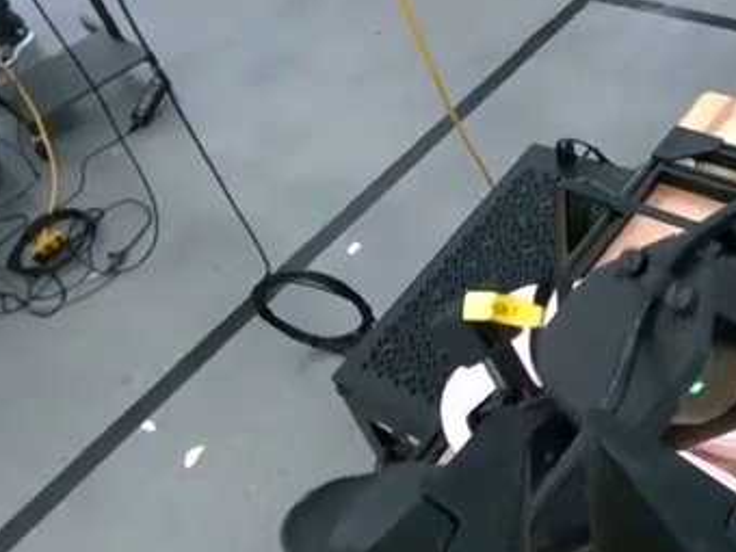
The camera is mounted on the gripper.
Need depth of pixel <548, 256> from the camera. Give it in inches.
approx. 42.8 inches
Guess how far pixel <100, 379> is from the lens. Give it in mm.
approx. 2024 millimetres
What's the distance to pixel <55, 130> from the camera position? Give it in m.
approx. 3.000 metres
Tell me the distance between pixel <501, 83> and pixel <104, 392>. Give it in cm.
approx. 164.2 centimetres
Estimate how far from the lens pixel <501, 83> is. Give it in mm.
approx. 2533 millimetres
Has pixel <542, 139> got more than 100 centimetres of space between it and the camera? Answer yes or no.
yes
